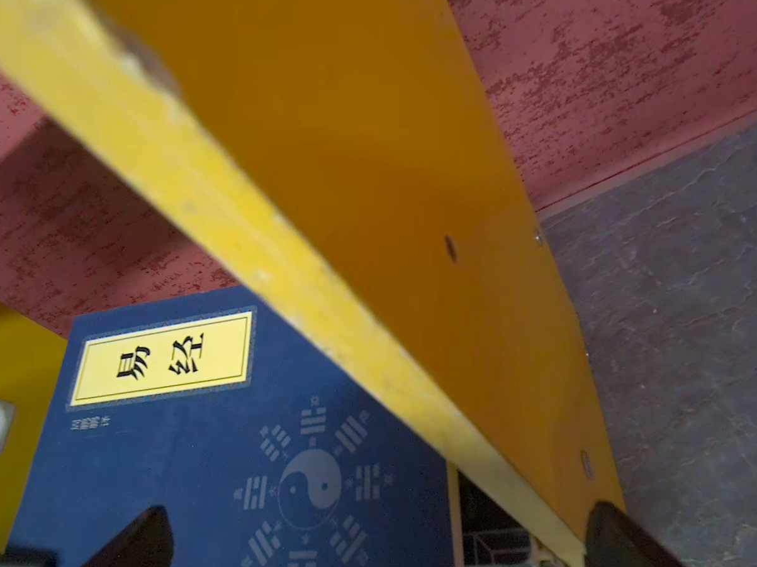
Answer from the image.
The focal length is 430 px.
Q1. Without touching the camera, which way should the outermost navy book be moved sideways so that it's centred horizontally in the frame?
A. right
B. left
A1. A. right

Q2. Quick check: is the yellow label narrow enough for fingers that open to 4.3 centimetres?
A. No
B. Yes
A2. B. Yes

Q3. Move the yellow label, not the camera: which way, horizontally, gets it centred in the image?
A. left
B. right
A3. B. right

